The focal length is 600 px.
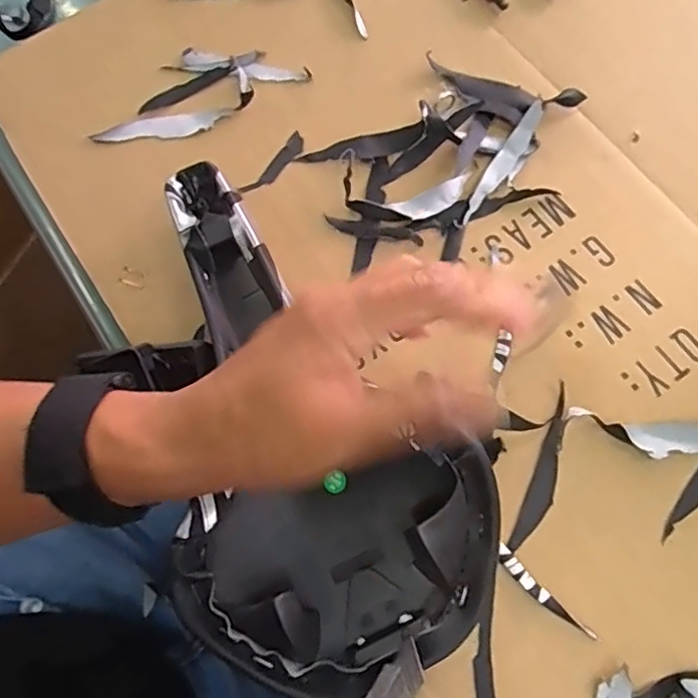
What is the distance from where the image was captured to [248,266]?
1.038 ft

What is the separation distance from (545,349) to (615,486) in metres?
0.074

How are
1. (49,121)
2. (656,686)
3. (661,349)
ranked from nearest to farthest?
(656,686)
(661,349)
(49,121)

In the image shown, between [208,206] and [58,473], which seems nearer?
[58,473]

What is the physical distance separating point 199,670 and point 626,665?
11.17 inches

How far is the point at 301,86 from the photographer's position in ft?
1.202

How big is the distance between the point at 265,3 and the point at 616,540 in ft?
1.266

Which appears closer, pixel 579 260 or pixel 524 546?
pixel 524 546

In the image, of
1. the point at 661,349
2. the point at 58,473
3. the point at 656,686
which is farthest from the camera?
the point at 661,349

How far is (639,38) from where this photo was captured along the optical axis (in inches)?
14.09

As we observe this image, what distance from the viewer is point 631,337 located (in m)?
0.310

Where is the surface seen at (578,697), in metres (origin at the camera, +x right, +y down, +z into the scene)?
(0.100, 0.150, 0.269)

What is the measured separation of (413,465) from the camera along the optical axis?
0.901ft

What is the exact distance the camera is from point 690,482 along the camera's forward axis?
0.943 ft

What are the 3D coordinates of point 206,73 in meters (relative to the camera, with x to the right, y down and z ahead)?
(-0.091, -0.177, 0.374)

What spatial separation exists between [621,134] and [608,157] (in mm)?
19

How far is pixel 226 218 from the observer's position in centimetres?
31.7

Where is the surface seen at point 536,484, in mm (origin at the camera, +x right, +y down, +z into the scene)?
(92, 65, 294)

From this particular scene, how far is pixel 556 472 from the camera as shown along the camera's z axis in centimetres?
29.4

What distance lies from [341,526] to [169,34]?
1.059 feet

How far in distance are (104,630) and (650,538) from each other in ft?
1.049

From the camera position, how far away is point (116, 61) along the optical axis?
0.381m
